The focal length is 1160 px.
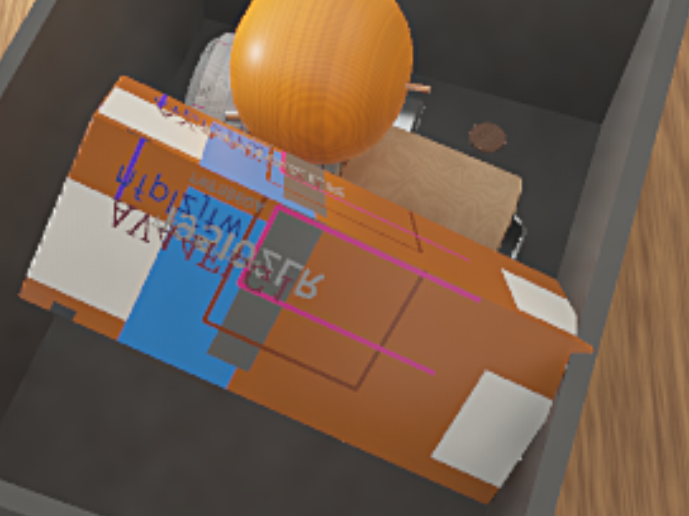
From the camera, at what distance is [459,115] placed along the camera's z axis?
69.2 cm

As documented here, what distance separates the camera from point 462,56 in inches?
26.91

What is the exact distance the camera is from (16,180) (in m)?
0.508

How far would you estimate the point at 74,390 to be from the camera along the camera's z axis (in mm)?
583

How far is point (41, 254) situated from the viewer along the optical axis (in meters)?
0.404

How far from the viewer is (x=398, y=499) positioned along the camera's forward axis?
1.851ft

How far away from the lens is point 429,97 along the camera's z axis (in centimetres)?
69.8

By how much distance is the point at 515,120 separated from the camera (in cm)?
69.3
